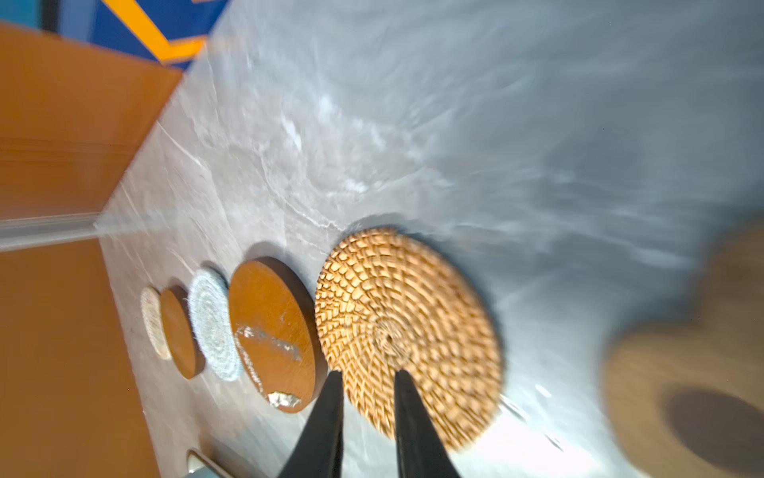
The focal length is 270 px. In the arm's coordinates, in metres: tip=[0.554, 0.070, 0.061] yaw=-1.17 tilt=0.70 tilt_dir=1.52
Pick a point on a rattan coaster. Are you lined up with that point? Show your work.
Rattan coaster: at (399, 309)
Spot straight below the gripper: (419, 335)
Error right in the image ≈ -0.012 m
Error up in the image ≈ 0.008 m
Image right, in the arm's axes = (cos(yaw), sin(yaw)) = (cos(-1.17), sin(-1.17)) = (0.390, -0.921)
Image up, in the arm's axes = (-sin(yaw), cos(yaw)) = (0.921, 0.390)
Move = error right × image right + error up × image up = -0.012 × (0.390, -0.921) + 0.008 × (0.921, 0.390) = (0.003, 0.014) m
New position = tip + move = (0.554, 0.070) + (0.003, 0.014) = (0.557, 0.084) m
Length of the move = √(0.003² + 0.014²) = 0.014 m
Lined up (within 0.02 m)? 0.014 < 0.02, so yes
